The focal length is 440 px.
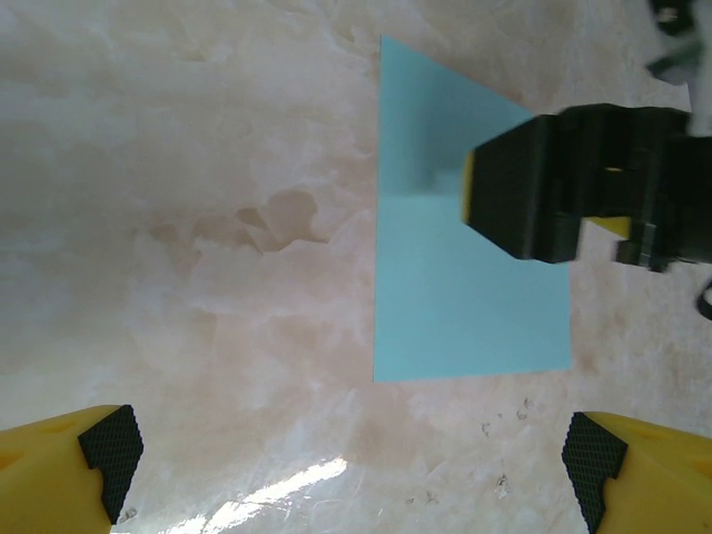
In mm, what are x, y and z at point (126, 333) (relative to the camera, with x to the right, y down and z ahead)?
(-81, 23, 158)

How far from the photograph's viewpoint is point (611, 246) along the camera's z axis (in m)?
0.39

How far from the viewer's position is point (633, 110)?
17.0 centimetres

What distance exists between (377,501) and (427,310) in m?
0.10

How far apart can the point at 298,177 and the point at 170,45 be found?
7.4 cm

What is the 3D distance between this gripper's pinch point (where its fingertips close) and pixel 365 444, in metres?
0.13

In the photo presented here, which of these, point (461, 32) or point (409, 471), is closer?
point (409, 471)

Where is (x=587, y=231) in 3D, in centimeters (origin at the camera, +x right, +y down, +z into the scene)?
(19.9, -3.2, 36.1)

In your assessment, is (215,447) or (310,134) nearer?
(215,447)

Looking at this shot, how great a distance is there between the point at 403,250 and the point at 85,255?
5.92 inches

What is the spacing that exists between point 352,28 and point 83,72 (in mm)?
136

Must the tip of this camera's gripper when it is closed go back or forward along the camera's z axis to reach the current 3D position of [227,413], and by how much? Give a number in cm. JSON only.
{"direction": "forward", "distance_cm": 8.3}

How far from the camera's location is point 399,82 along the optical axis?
249 mm

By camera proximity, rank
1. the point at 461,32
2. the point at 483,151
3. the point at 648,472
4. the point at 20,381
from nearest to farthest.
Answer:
the point at 648,472
the point at 20,381
the point at 483,151
the point at 461,32

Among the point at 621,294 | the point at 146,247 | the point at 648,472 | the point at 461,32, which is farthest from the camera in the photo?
the point at 621,294

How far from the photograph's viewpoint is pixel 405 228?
0.24m

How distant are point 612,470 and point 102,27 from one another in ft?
0.68

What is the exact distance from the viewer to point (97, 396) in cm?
15.1

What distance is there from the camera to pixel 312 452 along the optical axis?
19.8 cm

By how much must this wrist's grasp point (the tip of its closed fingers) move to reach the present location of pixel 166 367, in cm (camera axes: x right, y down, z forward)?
(-7.0, 0.2, 7.1)

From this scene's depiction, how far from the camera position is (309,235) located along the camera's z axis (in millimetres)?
206

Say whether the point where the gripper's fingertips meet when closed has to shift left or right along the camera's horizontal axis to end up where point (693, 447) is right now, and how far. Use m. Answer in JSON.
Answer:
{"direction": "right", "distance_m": 0.057}

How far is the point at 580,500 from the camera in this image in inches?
3.55

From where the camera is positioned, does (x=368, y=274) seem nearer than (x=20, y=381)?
No

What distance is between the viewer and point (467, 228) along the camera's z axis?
0.894 ft

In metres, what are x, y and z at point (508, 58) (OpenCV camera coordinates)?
(0.117, -0.155, 0.316)

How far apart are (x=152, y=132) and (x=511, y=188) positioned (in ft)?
0.49
